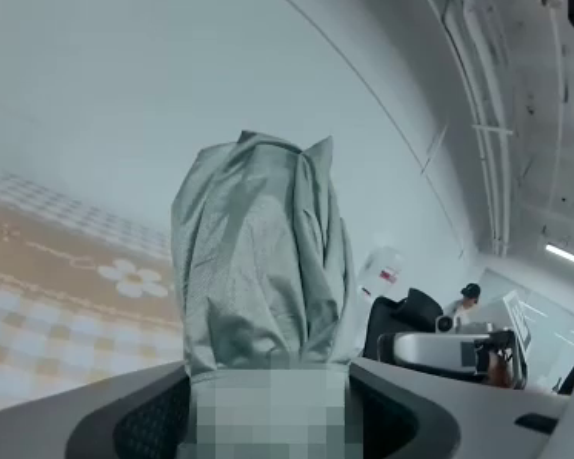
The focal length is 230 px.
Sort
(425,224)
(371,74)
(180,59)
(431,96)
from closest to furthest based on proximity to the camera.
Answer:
1. (180,59)
2. (371,74)
3. (431,96)
4. (425,224)

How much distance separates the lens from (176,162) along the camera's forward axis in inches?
37.66

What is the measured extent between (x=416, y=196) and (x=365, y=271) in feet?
2.917

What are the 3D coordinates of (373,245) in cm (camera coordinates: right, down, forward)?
(72.8, 13.2, 191.3)

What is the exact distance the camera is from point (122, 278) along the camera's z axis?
0.474 metres

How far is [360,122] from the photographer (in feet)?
4.816

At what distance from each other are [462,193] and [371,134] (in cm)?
206.5

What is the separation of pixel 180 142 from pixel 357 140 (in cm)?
111.7

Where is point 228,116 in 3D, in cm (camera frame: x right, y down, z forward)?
(-27.1, -54.2, 102.8)

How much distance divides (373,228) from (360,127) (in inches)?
31.37

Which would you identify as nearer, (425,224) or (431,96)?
(431,96)

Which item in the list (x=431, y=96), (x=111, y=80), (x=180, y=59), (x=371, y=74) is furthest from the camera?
(x=431, y=96)

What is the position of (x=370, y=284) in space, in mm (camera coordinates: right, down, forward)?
(681, 440, 1824)

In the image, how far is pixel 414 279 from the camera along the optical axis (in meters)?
2.535

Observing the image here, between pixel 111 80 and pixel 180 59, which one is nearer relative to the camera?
pixel 111 80

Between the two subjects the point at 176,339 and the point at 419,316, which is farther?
the point at 419,316

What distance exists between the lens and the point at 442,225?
8.409ft

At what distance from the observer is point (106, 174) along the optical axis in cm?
80.5

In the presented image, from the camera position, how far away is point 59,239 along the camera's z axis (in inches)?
17.25

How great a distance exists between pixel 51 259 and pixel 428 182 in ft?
8.753

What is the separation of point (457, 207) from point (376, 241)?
174.0 centimetres

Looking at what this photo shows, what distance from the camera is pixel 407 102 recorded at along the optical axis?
1.675 m

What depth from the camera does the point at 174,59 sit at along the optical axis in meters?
0.819
